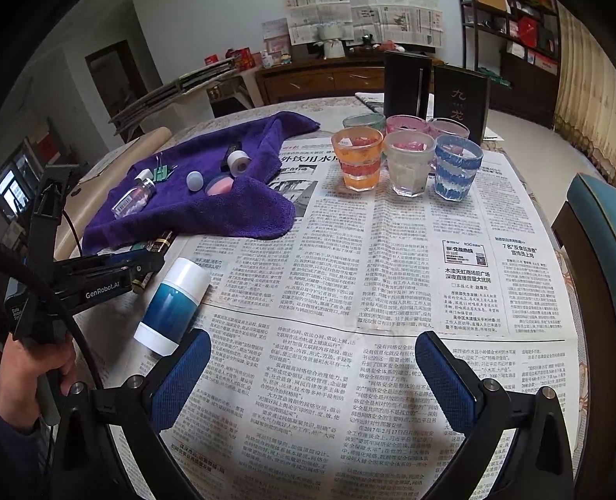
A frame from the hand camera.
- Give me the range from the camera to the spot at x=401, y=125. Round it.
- 21 cm.
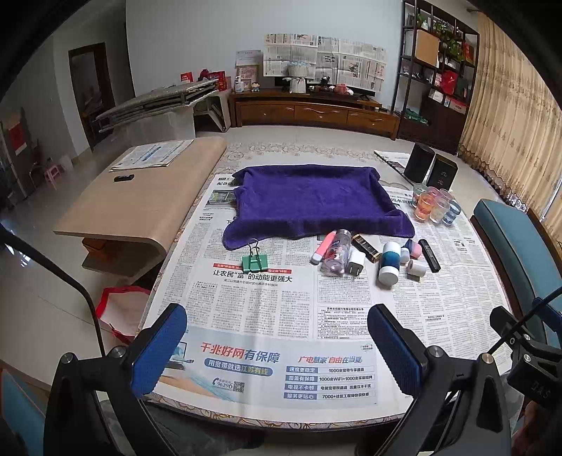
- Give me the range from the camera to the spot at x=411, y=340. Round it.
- 7 cm.
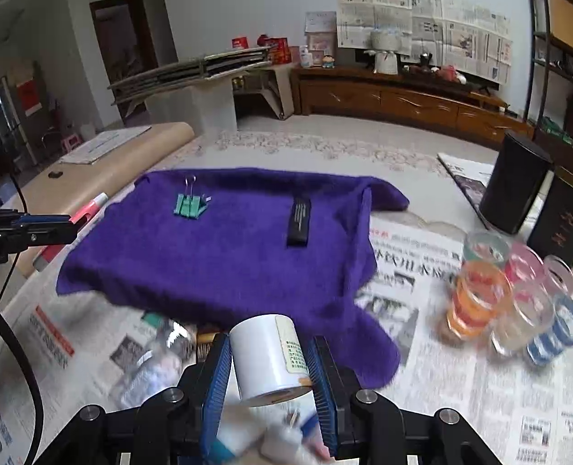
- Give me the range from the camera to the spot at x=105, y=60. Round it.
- 270 cm.
